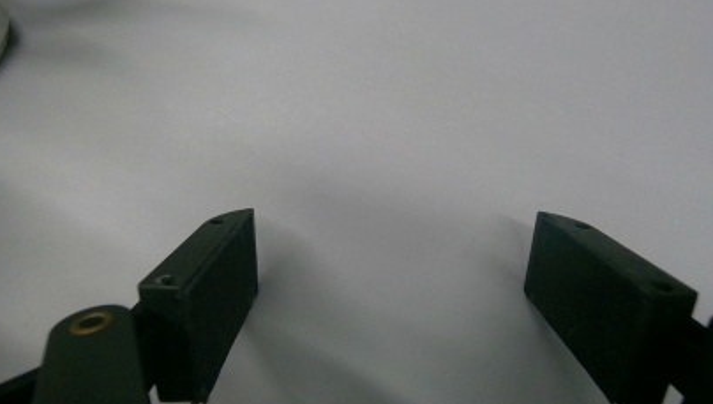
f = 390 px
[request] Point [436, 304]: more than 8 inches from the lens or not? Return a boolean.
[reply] False
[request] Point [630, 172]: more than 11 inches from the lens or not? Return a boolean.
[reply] False
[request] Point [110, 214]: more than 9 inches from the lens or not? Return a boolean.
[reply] False
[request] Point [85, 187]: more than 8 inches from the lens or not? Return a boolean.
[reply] False
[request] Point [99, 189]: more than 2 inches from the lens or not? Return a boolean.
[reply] True
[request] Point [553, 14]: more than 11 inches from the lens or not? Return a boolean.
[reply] False
